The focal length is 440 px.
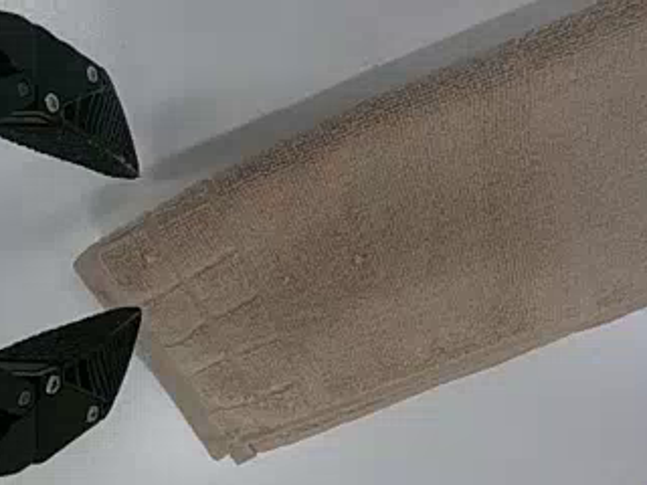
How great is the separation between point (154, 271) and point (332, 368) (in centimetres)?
11.6

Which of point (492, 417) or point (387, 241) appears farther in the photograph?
point (492, 417)

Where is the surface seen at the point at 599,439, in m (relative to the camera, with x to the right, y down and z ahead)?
(0.183, 0.131, 0.303)

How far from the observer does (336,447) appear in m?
0.29

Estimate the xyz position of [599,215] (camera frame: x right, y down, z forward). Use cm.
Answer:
(14.8, -1.5, 24.4)

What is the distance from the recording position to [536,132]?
0.23 meters

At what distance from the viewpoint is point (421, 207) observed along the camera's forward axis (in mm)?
233

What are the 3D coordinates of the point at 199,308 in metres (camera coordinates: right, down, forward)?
(-0.068, 0.036, 0.237)

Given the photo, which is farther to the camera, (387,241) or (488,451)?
(488,451)

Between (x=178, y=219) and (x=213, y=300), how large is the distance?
48mm

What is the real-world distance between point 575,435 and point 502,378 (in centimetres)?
7.4

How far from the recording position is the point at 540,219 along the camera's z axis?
0.24 m

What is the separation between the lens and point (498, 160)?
0.23 meters

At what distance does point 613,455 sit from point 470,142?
0.807 ft

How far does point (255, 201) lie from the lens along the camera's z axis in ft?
0.72

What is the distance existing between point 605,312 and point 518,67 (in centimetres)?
15.0

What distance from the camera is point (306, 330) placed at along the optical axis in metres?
0.25

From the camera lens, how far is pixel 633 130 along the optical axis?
9.08 inches

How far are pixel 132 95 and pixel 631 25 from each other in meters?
0.24

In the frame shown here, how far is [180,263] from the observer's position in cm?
22.6
